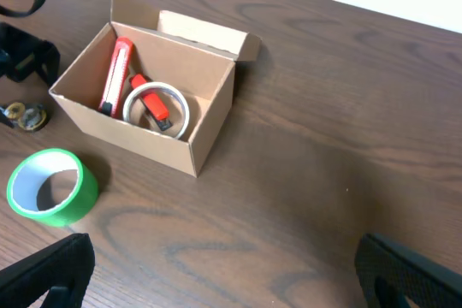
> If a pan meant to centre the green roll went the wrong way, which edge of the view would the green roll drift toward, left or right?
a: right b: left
b
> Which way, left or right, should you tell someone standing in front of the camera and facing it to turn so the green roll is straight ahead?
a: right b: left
a
